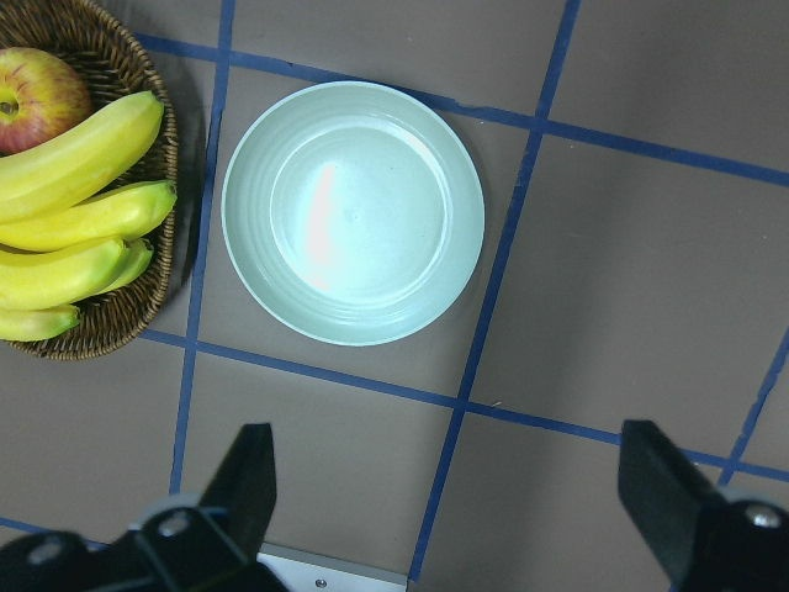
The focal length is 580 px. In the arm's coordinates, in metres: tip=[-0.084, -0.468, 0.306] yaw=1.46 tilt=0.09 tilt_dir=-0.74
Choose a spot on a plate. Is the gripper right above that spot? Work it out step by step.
Plate: pixel (354, 209)
Spot straight below the gripper: (447, 239)
Offset right in the image ≈ -0.071 m
Offset up in the image ≈ 0.023 m
Image right, in the arm's axes = (cos(yaw), sin(yaw)) = (cos(1.46), sin(1.46)) = (0.111, 0.994)
Image up, in the arm's axes = (-sin(yaw), cos(yaw)) = (-0.994, 0.111)
Move = offset right × image right + offset up × image up = -0.071 × (0.111, 0.994) + 0.023 × (-0.994, 0.111) = (-0.031, -0.068) m
New position = tip + move = (-0.084, -0.468) + (-0.031, -0.068) = (-0.115, -0.536) m
Length of the move = √((-0.031)² + (-0.068)²) = 0.075 m
Lined up (within 0.02 m)? 0.075 ≥ 0.02, so no
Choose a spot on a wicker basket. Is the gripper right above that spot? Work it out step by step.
Wicker basket: pixel (75, 30)
Spot straight below the gripper: (447, 239)
Offset right in the image ≈ -0.263 m
Offset up in the image ≈ 0.155 m
Image right, in the arm's axes = (cos(yaw), sin(yaw)) = (cos(1.46), sin(1.46)) = (0.111, 0.994)
Image up, in the arm's axes = (-sin(yaw), cos(yaw)) = (-0.994, 0.111)
Move = offset right × image right + offset up × image up = -0.263 × (0.111, 0.994) + 0.155 × (-0.994, 0.111) = (-0.183, -0.244) m
New position = tip + move = (-0.084, -0.468) + (-0.183, -0.244) = (-0.267, -0.712) m
Length of the move = √((-0.183)² + (-0.244)²) = 0.305 m
Lined up (within 0.02 m)? 0.305 ≥ 0.02, so no
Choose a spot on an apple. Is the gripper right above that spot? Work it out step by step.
Apple: pixel (44, 98)
Spot straight below the gripper: (447, 239)
Offset right in the image ≈ -0.261 m
Offset up in the image ≈ 0.107 m
Image right, in the arm's axes = (cos(yaw), sin(yaw)) = (cos(1.46), sin(1.46)) = (0.111, 0.994)
Image up, in the arm's axes = (-sin(yaw), cos(yaw)) = (-0.994, 0.111)
Move = offset right × image right + offset up × image up = -0.261 × (0.111, 0.994) + 0.107 × (-0.994, 0.111) = (-0.135, -0.248) m
New position = tip + move = (-0.084, -0.468) + (-0.135, -0.248) = (-0.219, -0.716) m
Length of the move = √((-0.135)² + (-0.248)²) = 0.282 m
Lined up (within 0.02 m)? 0.282 ≥ 0.02, so no
